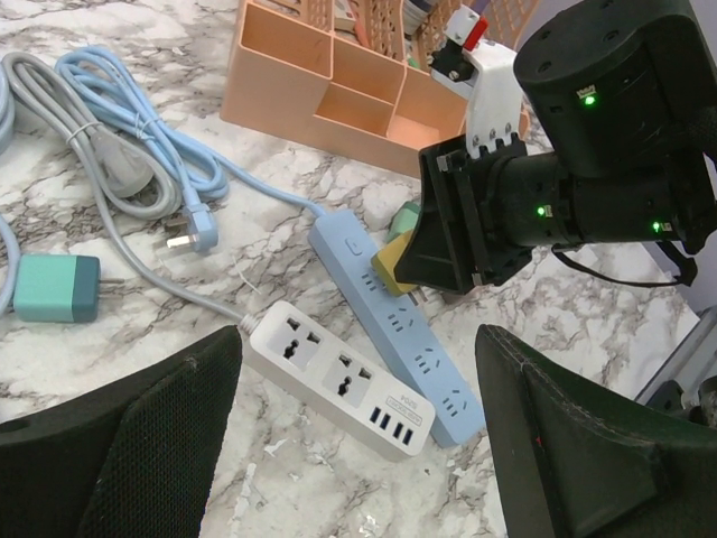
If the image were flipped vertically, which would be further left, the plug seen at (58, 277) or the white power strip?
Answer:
the plug
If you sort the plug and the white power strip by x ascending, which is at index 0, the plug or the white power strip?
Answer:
the plug
